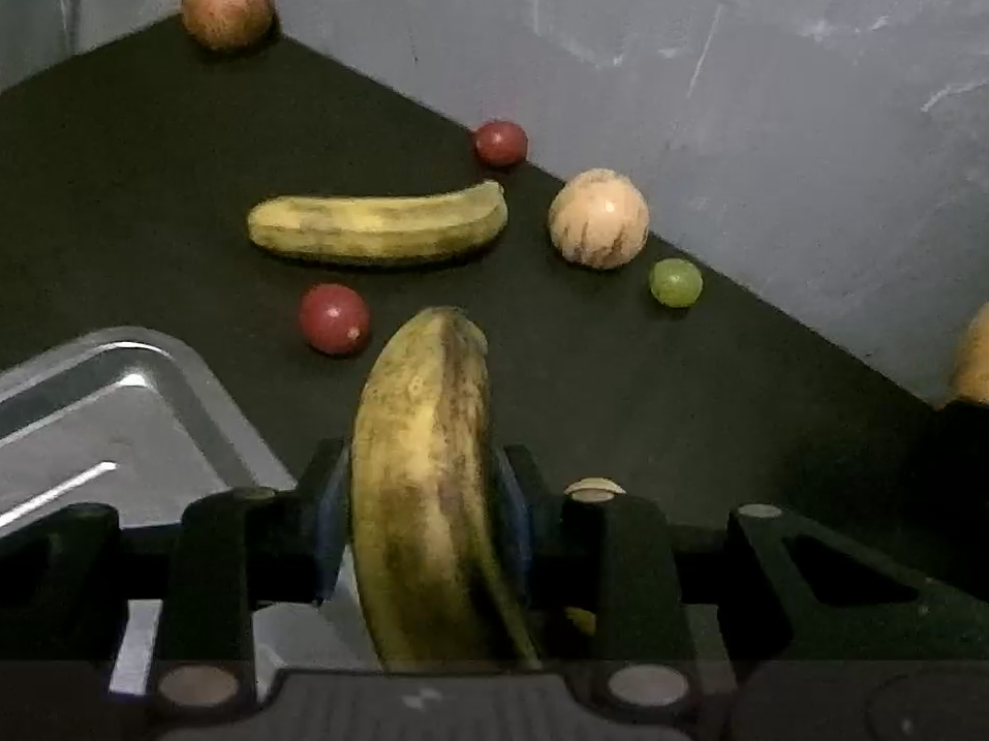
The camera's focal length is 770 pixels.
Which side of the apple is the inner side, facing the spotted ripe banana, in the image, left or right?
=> right
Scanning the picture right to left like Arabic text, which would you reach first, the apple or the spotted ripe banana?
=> the spotted ripe banana
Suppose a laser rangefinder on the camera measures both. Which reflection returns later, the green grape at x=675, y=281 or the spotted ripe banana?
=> the green grape
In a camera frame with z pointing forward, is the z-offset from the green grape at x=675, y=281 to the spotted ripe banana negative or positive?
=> negative
